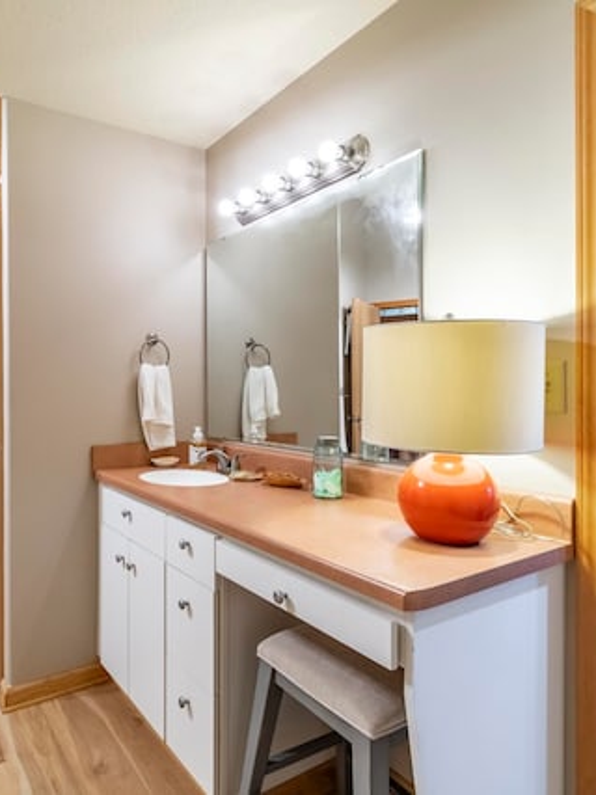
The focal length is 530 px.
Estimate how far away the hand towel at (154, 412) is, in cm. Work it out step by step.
Edge pixels: (151, 363), (158, 450)
Physical span: about 37.3 cm
Span in the image = sqrt((158 - 151)^2 + (450 - 363)^2) = 87 px
Depth = focal length * physical span / span in the image = 530 * 37.3 / 87 = 227.2 cm
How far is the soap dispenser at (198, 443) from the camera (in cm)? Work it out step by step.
Edge pixels: (197, 425), (197, 465)
Physical span: about 17.6 cm
Span in the image = 465 - 425 = 40 px
Depth = focal length * physical span / span in the image = 530 * 17.6 / 40 = 233.2 cm
